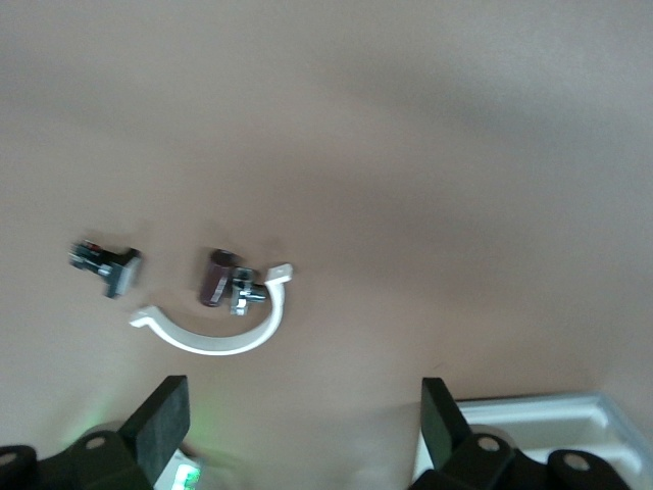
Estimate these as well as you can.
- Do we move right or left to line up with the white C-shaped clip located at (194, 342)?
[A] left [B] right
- A
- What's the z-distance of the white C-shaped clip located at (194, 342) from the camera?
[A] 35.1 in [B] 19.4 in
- B
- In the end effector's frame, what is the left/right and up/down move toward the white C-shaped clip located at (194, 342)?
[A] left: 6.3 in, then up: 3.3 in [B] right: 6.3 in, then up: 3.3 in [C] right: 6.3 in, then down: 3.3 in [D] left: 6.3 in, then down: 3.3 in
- D
